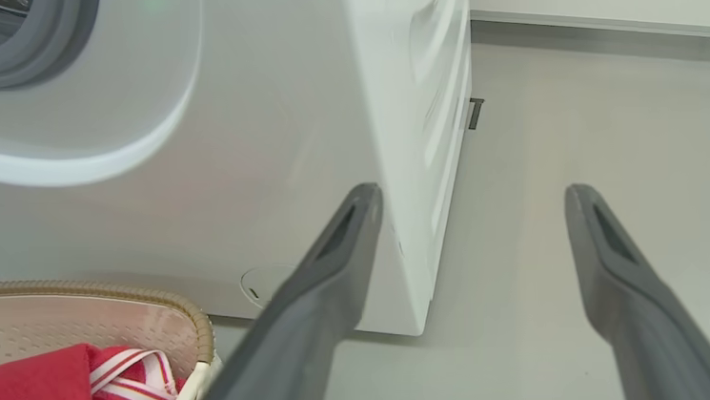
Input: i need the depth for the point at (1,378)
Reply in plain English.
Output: From where the picture was taken, the point at (1,378) is about 41.0 cm away.
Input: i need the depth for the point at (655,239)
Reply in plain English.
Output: From where the picture was taken, the point at (655,239) is about 50.7 cm away.
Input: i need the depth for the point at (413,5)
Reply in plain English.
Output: From where the picture was taken, the point at (413,5) is about 30.7 cm away.
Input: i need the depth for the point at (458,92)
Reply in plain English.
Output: From where the picture was taken, the point at (458,92) is about 57.9 cm away.
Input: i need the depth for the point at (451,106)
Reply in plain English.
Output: From where the picture was taken, the point at (451,106) is about 52.2 cm away.
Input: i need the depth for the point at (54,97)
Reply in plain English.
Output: From where the picture was taken, the point at (54,97) is about 34.4 cm away.
